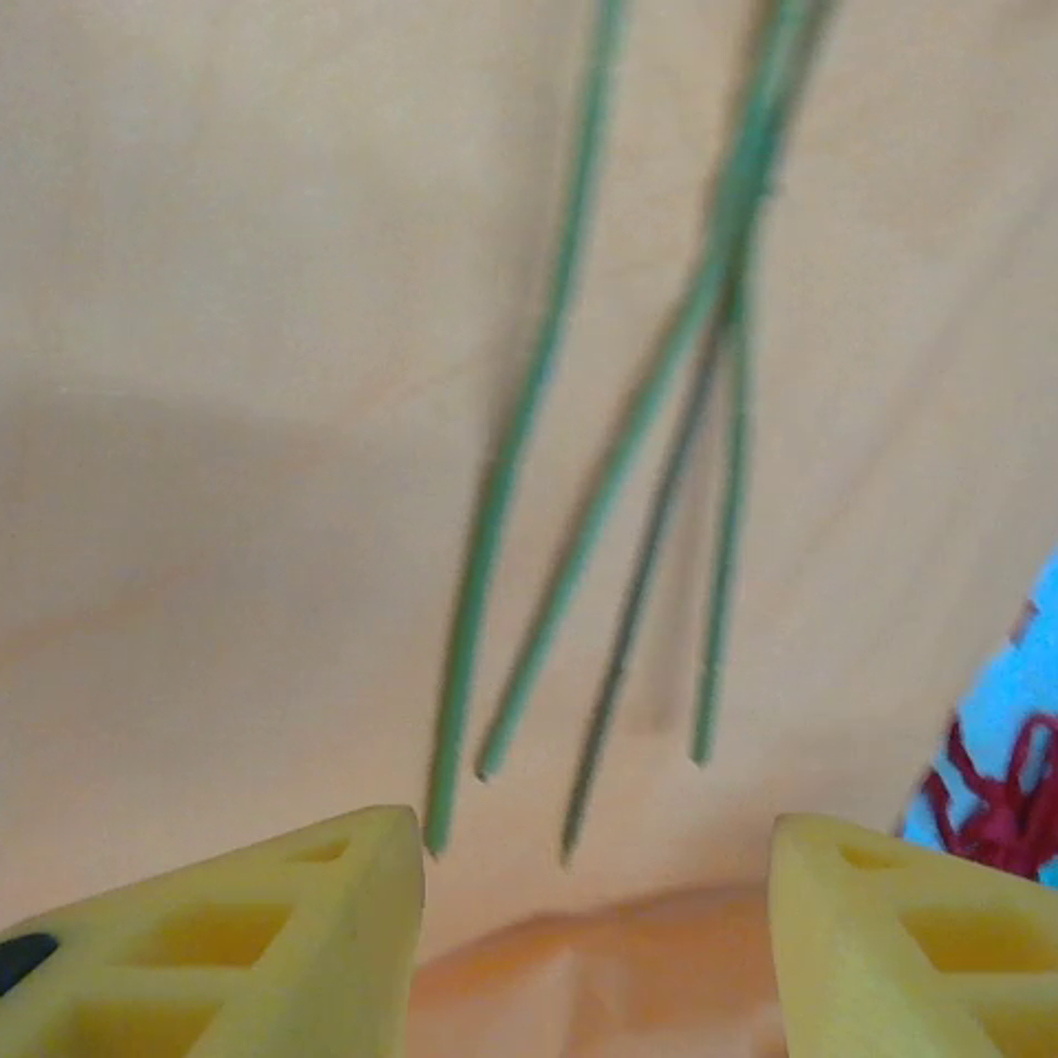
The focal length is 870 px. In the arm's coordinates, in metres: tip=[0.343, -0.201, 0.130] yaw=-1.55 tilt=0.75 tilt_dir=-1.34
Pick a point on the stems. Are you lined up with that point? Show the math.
Stems: pixel (627, 441)
Spot straight below the gripper: (223, 585)
Offset right in the image ≈ 0.105 m
Offset up in the image ≈ 0.015 m
Image right, in the arm's axes = (cos(yaw), sin(yaw)) = (cos(-1.55), sin(-1.55)) = (0.021, -1.000)
Image up, in the arm's axes = (-sin(yaw), cos(yaw)) = (1.000, 0.021)
Move = offset right × image right + offset up × image up = 0.105 × (0.021, -1.000) + 0.015 × (1.000, 0.021) = (0.017, -0.105) m
Target = tip + move = (0.343, -0.201) + (0.017, -0.105) = (0.360, -0.306) m
Length of the move = √(0.017² + (-0.105)²) = 0.106 m
Lined up (within 0.02 m)? 0.106 ≥ 0.02, so no
